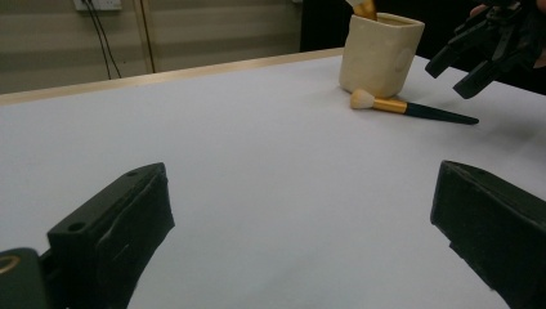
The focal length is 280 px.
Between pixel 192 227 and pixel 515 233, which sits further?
pixel 192 227

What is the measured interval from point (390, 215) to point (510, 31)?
247 millimetres

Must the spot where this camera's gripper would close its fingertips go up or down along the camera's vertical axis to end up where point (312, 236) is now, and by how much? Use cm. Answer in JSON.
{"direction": "down", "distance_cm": 5.5}

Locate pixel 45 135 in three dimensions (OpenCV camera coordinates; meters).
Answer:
(-0.241, -0.020, 0.293)

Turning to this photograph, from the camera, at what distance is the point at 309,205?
0.240m

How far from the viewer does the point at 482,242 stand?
0.239 feet

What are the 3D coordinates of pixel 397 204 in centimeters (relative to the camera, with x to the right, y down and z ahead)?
(11.1, 4.4, 24.9)

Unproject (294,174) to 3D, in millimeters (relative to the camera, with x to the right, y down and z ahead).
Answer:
(20, 19, 272)

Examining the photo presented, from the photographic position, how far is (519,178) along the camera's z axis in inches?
11.53

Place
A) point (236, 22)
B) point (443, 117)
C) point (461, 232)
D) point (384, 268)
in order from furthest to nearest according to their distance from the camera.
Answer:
point (236, 22) > point (443, 117) > point (384, 268) > point (461, 232)

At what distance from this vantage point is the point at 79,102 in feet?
1.170

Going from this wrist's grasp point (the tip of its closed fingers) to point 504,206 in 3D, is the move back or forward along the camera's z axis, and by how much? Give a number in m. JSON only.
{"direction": "back", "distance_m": 0.048}

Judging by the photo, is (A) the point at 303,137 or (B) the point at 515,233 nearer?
(B) the point at 515,233

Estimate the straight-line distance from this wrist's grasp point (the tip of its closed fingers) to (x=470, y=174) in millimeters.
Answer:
58

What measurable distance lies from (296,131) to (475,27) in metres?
0.263

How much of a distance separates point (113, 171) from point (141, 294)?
0.129 metres

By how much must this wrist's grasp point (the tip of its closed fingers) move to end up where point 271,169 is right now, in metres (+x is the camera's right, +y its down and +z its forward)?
(-0.012, 0.007, 0.162)

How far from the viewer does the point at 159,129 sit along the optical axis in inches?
12.60

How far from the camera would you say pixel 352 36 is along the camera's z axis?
39.7 cm

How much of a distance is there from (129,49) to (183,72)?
1055mm

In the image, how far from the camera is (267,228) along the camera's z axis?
217mm

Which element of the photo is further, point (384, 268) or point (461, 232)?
point (384, 268)

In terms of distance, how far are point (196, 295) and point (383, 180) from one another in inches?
7.70

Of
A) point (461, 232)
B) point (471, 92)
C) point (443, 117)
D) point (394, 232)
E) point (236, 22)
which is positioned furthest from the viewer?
point (236, 22)

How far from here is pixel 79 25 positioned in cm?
116.8

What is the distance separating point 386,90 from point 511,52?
0.475 ft

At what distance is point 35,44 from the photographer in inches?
44.03
